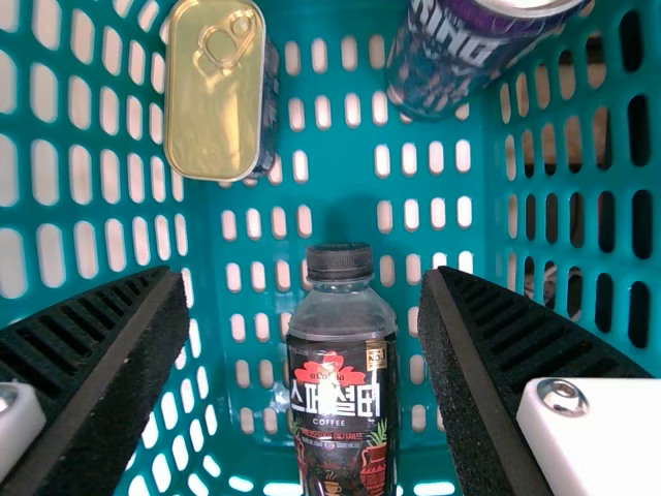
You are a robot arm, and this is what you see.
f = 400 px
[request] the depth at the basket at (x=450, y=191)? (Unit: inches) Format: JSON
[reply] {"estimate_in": 10.7}
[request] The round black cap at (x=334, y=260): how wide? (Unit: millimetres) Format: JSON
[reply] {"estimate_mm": 21}
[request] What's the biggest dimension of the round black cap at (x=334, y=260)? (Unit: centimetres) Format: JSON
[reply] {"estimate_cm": 3.7}
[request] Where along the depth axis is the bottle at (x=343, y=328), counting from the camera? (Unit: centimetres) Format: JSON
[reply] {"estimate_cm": 22.0}
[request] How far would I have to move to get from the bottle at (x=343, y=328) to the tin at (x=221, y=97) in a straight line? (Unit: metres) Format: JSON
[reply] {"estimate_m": 0.145}
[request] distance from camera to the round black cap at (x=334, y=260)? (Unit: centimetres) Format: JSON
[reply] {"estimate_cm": 22.6}
